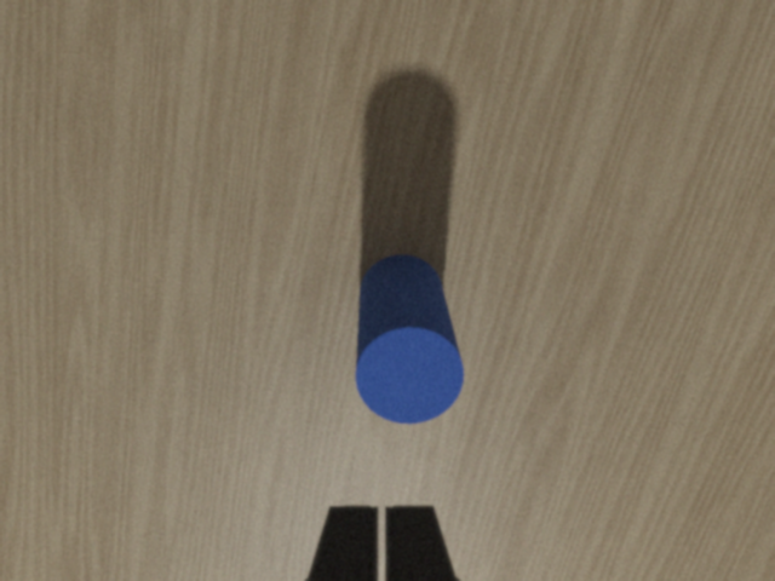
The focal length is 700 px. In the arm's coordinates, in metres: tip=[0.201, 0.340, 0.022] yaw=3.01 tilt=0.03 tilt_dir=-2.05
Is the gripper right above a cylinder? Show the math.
Cylinder: at (406, 343)
Spot straight below the gripper: (378, 371)
Offset right in the picture: about 0.006 m
Offset up in the picture: about 0.007 m
Picture right, in the arm's axes = (cos(yaw), sin(yaw)) = (cos(3.01), sin(3.01)) = (-0.991, 0.131)
Picture up, in the arm's axes = (-sin(yaw), cos(yaw)) = (-0.131, -0.991)
Move = offset right * picture right + offset up * picture up = 0.006 * (-0.991, 0.131) + 0.007 * (-0.131, -0.991) = (-0.007, -0.006) m
Goal = tip + move = (0.201, 0.340) + (-0.007, -0.006) = (0.194, 0.334) m
Distance to move = sqrt((-0.007)^2 + (-0.006)^2) = 0.009 m
Lined up (within 0.02 m)? 0.009 < 0.02, so yes
